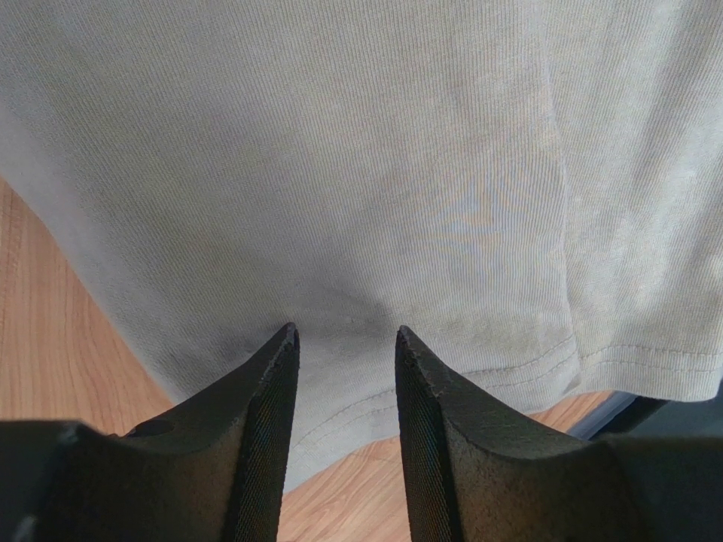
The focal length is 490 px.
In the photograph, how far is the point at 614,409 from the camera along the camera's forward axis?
0.738 feet

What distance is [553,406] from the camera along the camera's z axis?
0.213 metres

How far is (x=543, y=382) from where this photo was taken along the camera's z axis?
0.188 m

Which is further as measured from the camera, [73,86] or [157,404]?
[157,404]

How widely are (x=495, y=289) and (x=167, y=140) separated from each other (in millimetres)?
104

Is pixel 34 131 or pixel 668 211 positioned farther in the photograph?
pixel 668 211

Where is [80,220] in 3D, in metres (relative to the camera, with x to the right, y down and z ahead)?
(-0.070, -0.013, 0.120)

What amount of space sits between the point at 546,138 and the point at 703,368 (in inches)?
4.78

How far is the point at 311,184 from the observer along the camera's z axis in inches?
4.96

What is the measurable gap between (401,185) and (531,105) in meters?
0.038

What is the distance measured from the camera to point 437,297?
0.510ft

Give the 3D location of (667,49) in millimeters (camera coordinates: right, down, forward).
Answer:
(74, -54, 120)

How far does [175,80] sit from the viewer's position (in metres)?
0.104

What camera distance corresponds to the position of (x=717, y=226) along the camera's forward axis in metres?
0.157

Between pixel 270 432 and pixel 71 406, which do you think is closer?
pixel 270 432

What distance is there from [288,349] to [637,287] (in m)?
0.124

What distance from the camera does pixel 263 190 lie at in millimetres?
123

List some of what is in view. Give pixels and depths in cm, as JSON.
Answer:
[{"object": "hem", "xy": [641, 359], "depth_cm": 18.9}]
